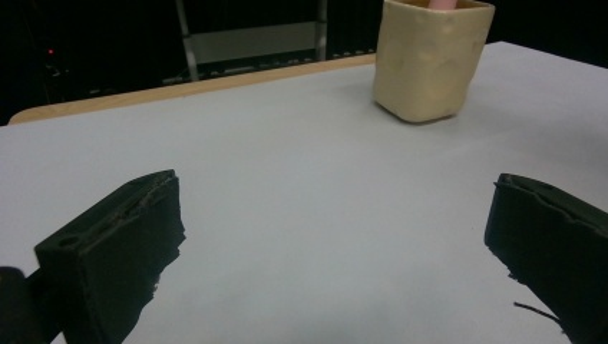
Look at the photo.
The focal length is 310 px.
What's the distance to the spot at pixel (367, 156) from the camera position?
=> 11.1 in
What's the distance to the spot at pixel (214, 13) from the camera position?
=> 60.7 in
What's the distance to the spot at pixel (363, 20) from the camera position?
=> 75.3 in
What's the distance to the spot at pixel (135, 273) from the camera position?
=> 2.6 in
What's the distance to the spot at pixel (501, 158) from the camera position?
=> 11.2 in
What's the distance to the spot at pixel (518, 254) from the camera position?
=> 3.1 in
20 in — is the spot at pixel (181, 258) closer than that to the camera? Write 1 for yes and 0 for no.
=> 1
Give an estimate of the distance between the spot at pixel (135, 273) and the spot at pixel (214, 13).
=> 68.2 in
